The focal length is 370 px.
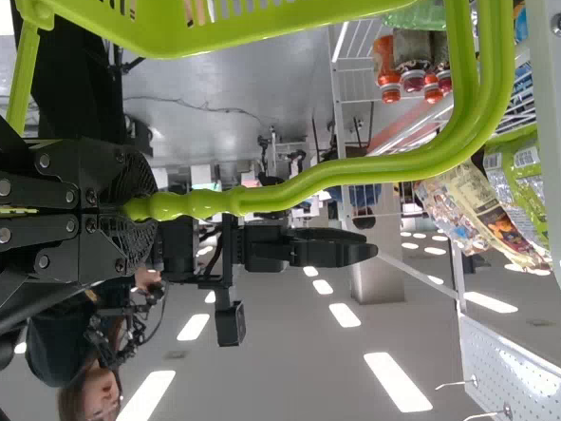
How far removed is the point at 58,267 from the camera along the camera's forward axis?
0.139 meters

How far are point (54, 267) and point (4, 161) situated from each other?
4.1 cm

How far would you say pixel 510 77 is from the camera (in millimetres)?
141

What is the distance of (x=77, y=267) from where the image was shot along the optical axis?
14.8 centimetres

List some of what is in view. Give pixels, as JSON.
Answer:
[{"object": "basket handle", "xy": [320, 181]}]

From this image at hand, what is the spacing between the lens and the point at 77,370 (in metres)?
1.281

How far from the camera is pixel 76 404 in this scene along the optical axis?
4.145 feet

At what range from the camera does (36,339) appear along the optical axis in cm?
125.9

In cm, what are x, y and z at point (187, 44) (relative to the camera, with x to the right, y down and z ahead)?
(-8.2, -14.6, 32.6)

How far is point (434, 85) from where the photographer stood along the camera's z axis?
0.809m

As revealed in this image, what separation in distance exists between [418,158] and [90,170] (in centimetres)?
13.9

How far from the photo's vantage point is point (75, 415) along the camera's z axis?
4.142 ft

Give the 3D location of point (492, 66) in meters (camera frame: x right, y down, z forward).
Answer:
(0.082, -0.056, 0.143)
